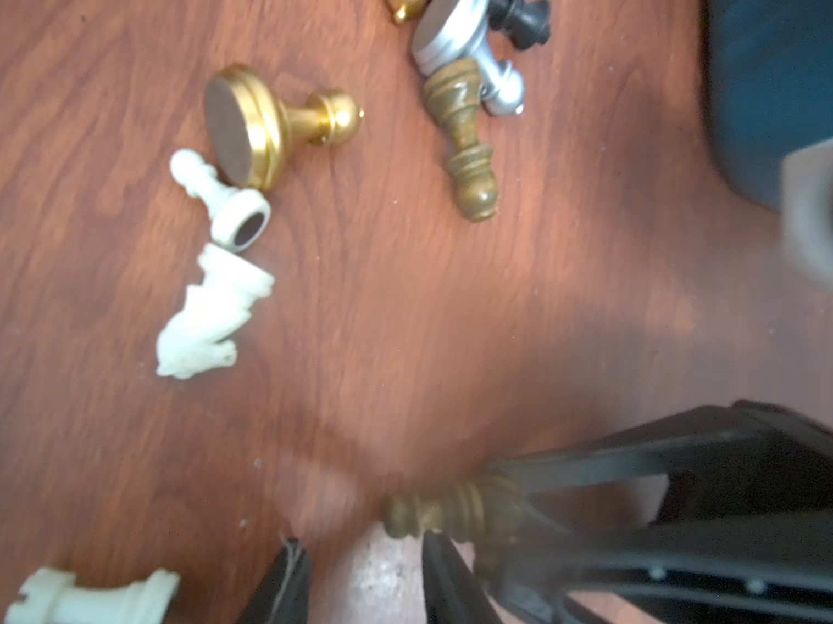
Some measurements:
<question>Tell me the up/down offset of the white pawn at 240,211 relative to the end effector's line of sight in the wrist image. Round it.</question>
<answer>Up 3 in</answer>
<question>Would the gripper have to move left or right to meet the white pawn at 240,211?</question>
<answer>Left</answer>
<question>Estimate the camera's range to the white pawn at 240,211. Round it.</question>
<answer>~3 in</answer>
